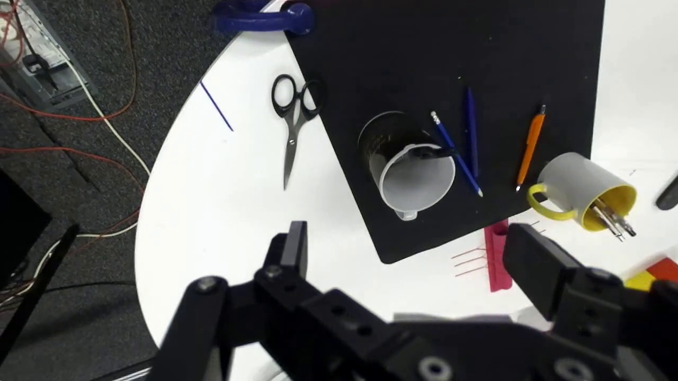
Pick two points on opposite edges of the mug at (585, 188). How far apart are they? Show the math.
Real size ~ 9.5 cm
Edge pixels: (567, 219), (599, 166)
Size in the image = sqrt((599 - 567)**2 + (219 - 166)**2) = 62 px
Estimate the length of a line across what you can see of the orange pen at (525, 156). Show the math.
Real size ~ 13.4 cm
Edge pixels: (515, 188), (543, 104)
Size in the image = sqrt((543 - 515)**2 + (188 - 104)**2) = 89 px
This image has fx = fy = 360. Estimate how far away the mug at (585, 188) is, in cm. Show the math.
Distance from the camera = focal length * real size / size in the image = 360 * 9.5 / 62 = 55.2 cm
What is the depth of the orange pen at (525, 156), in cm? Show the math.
Distance from the camera = focal length * real size / size in the image = 360 * 13.4 / 89 = 54.2 cm
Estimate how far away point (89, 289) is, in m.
1.397
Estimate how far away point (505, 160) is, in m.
0.540
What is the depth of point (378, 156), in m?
0.409
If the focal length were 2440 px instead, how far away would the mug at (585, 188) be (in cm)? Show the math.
Distance from the camera = focal length * real size / size in the image = 2440 * 9.5 / 62 = 373.9 cm
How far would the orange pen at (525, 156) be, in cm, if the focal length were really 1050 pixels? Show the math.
Distance from the camera = focal length * real size / size in the image = 1050 * 13.4 / 89 = 158.1 cm
